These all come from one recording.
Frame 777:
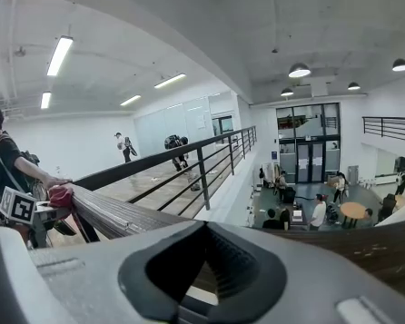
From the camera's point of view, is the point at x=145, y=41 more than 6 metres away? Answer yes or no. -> no
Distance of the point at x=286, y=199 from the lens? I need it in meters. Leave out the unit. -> 4.61
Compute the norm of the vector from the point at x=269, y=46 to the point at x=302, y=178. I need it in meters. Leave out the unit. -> 6.84
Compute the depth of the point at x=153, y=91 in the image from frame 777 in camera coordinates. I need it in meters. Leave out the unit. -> 5.49
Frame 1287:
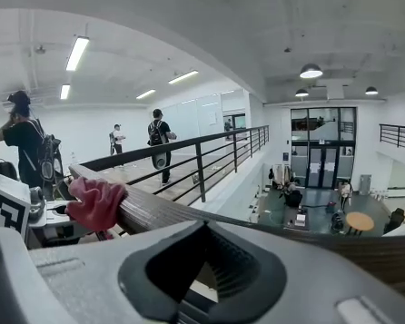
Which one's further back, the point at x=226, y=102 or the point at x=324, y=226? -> point at x=226, y=102
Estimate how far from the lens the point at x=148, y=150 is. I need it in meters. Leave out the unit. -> 1.07
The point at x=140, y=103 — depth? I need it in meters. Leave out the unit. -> 6.34
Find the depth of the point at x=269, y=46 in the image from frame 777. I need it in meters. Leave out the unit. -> 3.06
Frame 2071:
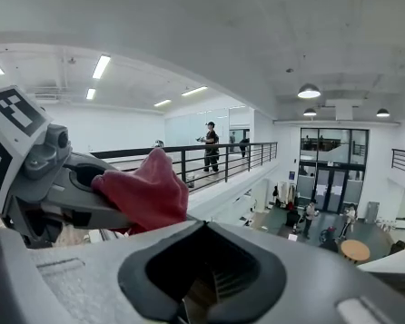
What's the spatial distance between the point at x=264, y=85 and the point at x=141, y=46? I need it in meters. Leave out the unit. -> 4.37
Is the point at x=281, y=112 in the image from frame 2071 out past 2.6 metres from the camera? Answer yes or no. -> yes
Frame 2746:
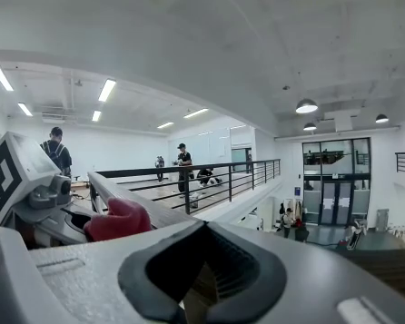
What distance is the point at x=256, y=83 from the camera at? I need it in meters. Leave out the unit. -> 3.87
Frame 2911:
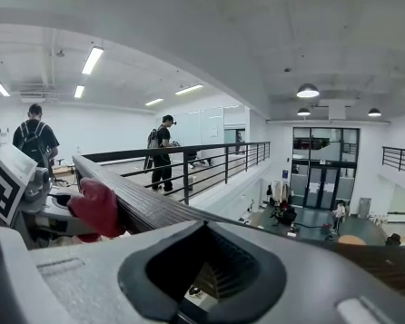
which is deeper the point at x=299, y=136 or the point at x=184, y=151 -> point at x=299, y=136
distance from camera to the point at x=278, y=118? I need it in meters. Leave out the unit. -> 6.19
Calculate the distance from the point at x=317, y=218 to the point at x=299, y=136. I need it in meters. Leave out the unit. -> 4.17
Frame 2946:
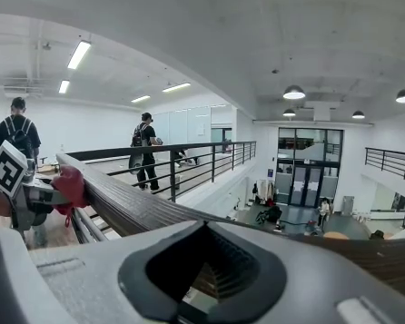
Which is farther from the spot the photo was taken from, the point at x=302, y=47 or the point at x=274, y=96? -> point at x=274, y=96
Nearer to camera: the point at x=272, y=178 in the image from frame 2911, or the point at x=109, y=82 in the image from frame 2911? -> point at x=109, y=82 in the image from frame 2911
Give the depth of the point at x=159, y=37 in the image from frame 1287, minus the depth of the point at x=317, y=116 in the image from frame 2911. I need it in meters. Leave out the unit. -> -4.10
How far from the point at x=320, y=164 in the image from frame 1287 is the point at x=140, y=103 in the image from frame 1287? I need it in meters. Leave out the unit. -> 9.96
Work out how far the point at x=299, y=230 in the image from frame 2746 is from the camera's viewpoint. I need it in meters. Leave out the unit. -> 3.95
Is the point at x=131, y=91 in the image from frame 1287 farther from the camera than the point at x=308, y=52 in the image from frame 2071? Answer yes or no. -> yes
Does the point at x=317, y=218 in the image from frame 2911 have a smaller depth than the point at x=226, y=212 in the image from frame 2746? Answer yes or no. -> no
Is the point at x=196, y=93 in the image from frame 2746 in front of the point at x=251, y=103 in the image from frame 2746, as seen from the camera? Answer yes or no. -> yes
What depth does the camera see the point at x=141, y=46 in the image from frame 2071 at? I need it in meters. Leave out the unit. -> 1.20
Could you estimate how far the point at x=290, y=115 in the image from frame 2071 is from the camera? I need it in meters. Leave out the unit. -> 5.85
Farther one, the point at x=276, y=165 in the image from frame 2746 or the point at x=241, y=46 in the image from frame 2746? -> point at x=276, y=165 in the image from frame 2746
